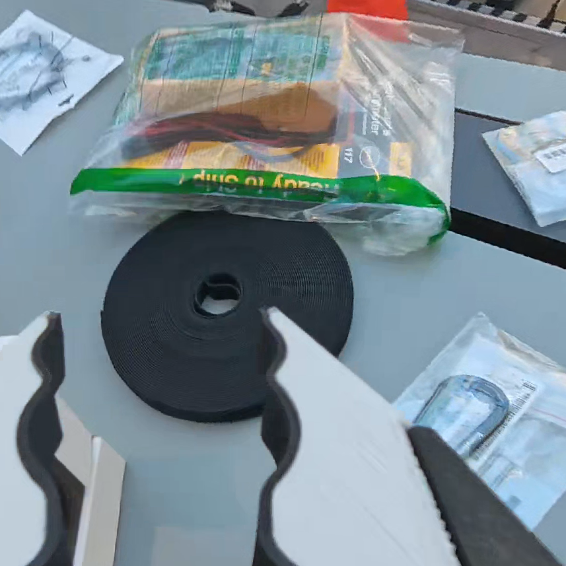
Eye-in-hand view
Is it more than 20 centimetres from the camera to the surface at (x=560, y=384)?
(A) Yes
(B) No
(A) Yes
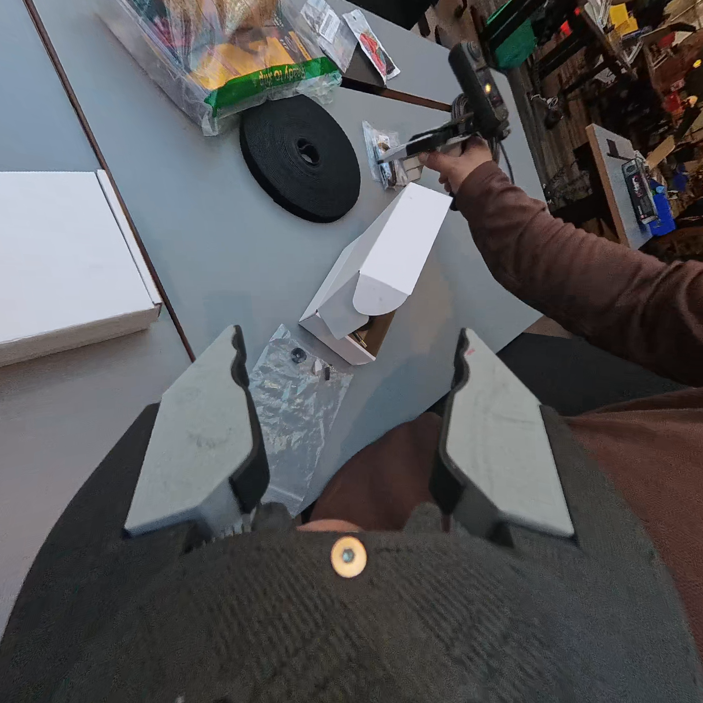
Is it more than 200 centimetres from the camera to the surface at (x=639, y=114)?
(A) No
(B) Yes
(B) Yes
